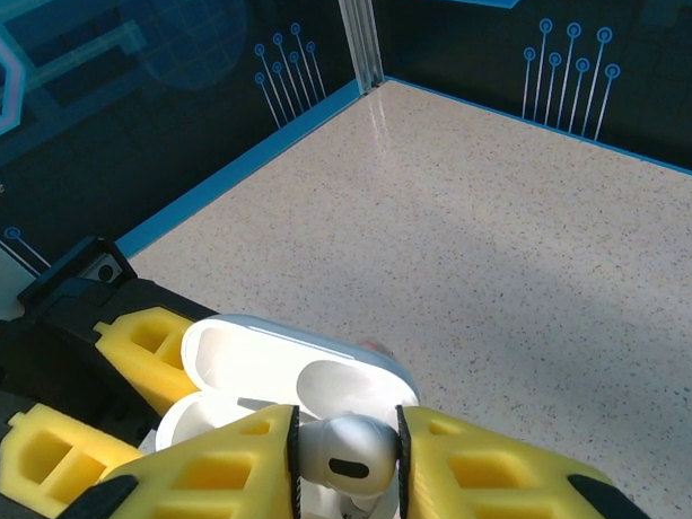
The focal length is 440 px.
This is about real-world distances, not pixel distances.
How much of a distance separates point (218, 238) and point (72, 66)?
0.282 metres

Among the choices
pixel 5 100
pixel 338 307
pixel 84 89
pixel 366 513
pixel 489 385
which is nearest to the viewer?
pixel 366 513

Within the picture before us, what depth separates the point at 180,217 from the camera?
0.690 meters

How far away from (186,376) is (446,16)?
70.0 centimetres

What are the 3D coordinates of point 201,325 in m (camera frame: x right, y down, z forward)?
(-0.034, 0.016, 0.105)

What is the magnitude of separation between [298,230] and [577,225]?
13.35 inches

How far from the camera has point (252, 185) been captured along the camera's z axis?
27.06 inches

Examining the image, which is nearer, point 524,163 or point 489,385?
point 489,385

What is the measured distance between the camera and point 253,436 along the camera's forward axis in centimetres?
7.5

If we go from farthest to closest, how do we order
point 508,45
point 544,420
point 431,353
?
point 508,45, point 431,353, point 544,420

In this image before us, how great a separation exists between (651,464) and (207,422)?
1.210 feet

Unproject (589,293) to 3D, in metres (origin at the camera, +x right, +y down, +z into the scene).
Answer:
(0.242, 0.034, 0.438)

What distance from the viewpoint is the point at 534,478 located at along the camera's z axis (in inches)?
2.42

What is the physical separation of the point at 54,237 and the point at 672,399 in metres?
0.760

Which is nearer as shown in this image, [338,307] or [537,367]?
[537,367]

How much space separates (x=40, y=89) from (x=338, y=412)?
0.637m

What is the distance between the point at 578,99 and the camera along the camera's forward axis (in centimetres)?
58.5

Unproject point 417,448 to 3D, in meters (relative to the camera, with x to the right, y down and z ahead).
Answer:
(0.011, 0.030, 0.070)

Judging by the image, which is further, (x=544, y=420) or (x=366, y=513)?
(x=544, y=420)

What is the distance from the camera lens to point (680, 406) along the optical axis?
0.355 m

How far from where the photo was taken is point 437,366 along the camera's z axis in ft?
1.392

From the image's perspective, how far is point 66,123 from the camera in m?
0.580

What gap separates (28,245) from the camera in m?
0.617
